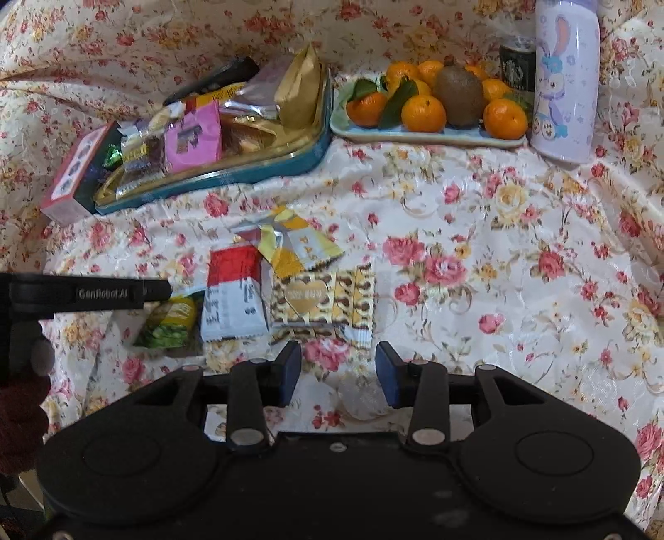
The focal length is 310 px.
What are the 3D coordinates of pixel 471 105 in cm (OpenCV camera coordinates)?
(12.1, -15.5, 23.8)

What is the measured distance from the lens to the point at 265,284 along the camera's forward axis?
0.215 meters

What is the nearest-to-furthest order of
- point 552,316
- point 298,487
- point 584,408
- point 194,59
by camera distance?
point 298,487, point 584,408, point 552,316, point 194,59

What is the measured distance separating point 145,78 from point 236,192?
0.311 m

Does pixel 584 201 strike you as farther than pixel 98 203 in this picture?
No

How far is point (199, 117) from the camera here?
0.267 metres

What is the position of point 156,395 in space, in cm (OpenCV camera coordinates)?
(-5.0, 3.3, 6.8)

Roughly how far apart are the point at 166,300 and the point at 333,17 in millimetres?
333

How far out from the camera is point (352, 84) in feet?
1.044

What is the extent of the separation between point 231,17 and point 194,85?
4.28 inches

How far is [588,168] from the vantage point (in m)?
0.202

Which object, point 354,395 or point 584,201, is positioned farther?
point 584,201

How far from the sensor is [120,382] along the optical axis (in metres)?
0.197

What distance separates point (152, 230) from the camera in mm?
265

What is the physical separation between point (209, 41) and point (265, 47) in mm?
75

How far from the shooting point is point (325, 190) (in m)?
0.243

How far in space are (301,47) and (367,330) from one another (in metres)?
0.347

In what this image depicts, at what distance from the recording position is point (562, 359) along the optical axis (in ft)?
0.490

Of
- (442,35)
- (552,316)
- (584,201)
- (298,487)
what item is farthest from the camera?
(442,35)

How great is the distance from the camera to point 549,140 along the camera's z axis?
21.4 cm

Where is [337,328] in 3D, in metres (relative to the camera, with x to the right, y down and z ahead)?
(-0.001, 0.033, 0.179)

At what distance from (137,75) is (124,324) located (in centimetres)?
37.9

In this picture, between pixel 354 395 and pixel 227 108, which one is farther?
pixel 227 108
